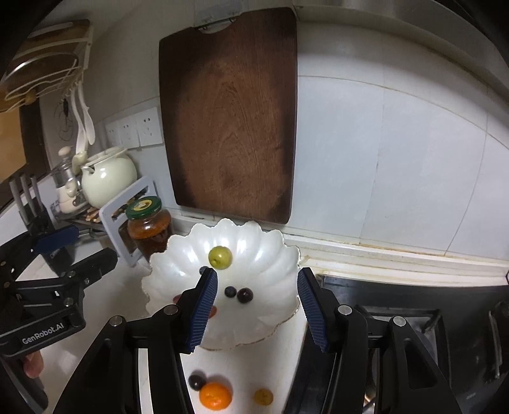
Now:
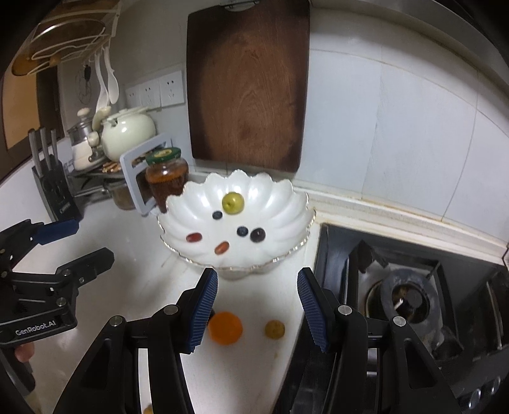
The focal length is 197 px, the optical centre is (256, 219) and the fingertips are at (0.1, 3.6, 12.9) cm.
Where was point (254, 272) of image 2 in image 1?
[241, 343]
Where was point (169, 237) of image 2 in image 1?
[155, 303]
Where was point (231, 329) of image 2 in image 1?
[220, 398]
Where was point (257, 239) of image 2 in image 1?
[245, 301]
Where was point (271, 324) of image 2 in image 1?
[259, 395]
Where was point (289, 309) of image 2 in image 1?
[278, 376]
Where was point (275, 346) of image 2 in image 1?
[265, 410]
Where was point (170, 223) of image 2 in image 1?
[155, 286]
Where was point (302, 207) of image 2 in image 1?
[293, 264]
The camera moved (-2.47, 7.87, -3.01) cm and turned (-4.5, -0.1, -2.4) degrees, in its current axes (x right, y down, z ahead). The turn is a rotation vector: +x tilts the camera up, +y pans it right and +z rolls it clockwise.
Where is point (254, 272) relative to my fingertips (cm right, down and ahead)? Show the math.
Same point in image 1: (241, 343)
Lens distortion: too large to triangulate
Depth by eye ≈ 31.7 cm
Right of the camera ≈ -0.4 cm
Down from the camera ≈ 8.7 cm
Offset = (right, down, depth) − fingertips = (-0.4, 8.7, 31.7) − (0.1, 3.6, 12.9) = (-0.5, 5.1, 18.8) cm
Between the fingers? no
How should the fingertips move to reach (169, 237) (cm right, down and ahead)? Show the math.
Same point in image 1: (155, 303)
Lens distortion: too large to triangulate
Depth by eye ≈ 30.6 cm
Right of the camera ≈ -14.6 cm
Down from the camera ≈ 3.0 cm
Offset = (right, down, depth) − fingertips = (-14.6, 3.0, 30.6) − (0.1, 3.6, 12.9) = (-14.7, -0.6, 17.7) cm
Between the fingers? no
